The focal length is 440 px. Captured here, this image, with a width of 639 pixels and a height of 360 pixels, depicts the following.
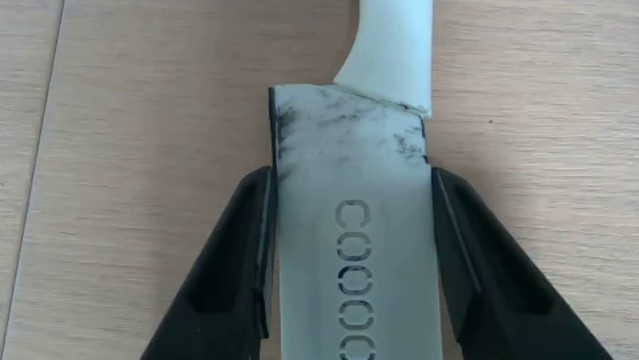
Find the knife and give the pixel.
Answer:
(356,154)

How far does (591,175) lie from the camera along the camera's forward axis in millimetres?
144

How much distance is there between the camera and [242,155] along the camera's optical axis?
0.143 metres

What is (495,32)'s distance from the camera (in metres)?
0.156

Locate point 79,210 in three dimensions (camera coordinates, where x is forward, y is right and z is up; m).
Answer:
(0.139, -0.077, -0.010)

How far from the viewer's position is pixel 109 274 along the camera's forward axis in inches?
5.26

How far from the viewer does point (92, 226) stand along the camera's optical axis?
0.451 feet

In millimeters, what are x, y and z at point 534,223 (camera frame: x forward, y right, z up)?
(139, 69, -14)

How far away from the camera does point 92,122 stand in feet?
0.480

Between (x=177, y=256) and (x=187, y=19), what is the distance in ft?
0.275

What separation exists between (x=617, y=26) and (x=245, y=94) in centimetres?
13.5

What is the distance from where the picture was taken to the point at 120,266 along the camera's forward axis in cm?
13.4

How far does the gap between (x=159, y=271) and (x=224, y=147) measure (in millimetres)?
44

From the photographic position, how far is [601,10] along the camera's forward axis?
158 mm

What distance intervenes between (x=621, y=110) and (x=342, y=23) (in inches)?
3.96
